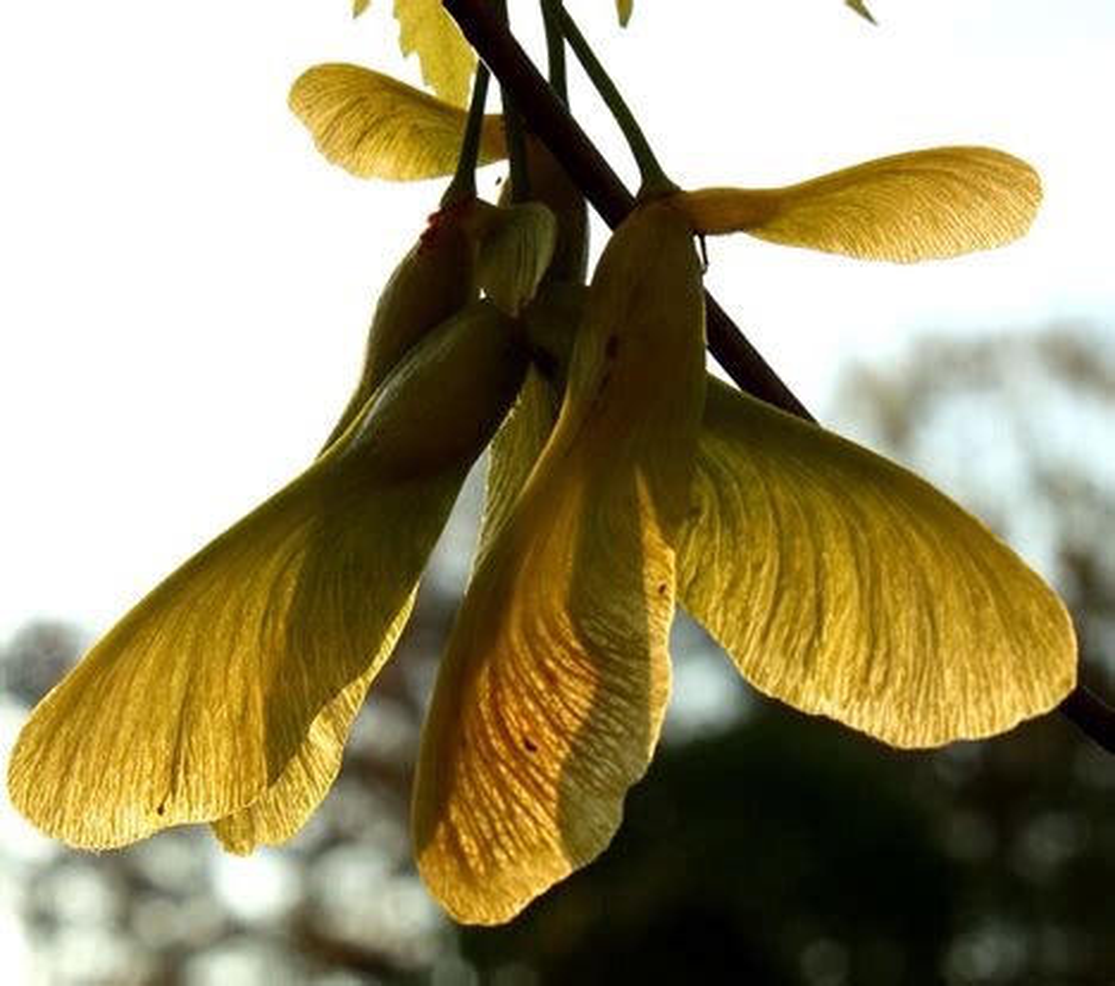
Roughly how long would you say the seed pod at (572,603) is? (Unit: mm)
42

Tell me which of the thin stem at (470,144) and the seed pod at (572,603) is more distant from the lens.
thin stem

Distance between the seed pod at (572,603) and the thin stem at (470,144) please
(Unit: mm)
45

